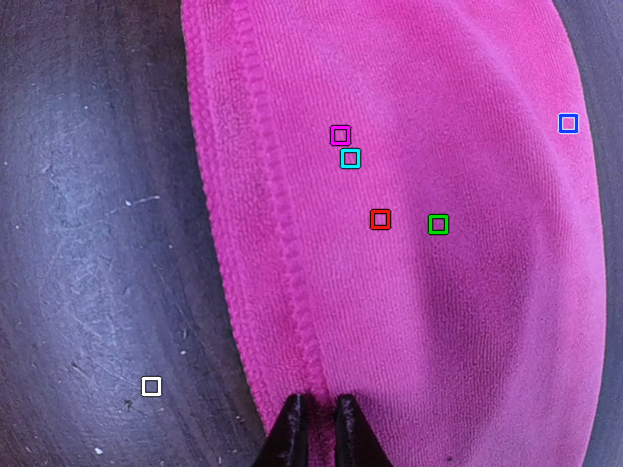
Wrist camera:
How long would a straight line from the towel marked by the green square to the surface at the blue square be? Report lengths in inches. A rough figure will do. It comes to 3 inches.
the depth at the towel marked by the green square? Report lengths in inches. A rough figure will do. The camera is 4 inches from the towel marked by the green square.
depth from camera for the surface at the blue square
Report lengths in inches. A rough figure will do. Roughly 4 inches from the viewpoint.
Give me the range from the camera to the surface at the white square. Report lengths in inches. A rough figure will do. 3 inches, roughly.
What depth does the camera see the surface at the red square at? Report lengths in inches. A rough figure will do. Maybe 4 inches.
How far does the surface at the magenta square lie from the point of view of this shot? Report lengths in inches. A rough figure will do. Looks like 4 inches.
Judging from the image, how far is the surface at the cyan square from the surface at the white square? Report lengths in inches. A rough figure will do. Approximately 4 inches.
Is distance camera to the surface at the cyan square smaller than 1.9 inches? No
